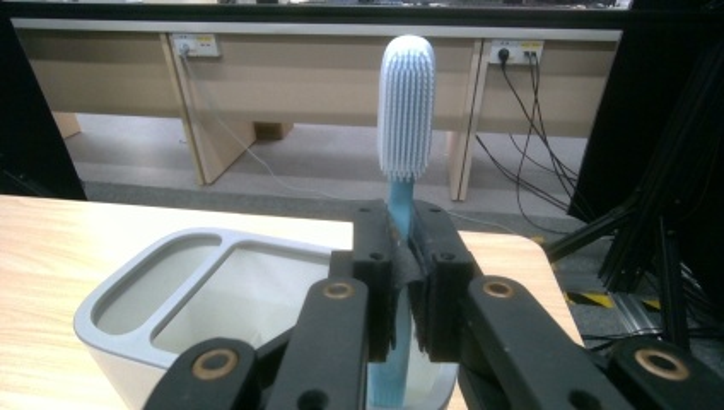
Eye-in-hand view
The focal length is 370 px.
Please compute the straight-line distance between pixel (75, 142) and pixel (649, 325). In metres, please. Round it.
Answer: 2.98
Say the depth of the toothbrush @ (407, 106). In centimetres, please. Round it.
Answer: 8
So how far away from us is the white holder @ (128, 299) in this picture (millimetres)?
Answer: 164
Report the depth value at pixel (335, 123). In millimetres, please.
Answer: 1601
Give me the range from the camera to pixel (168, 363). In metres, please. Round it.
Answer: 0.13
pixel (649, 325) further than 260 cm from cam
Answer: No
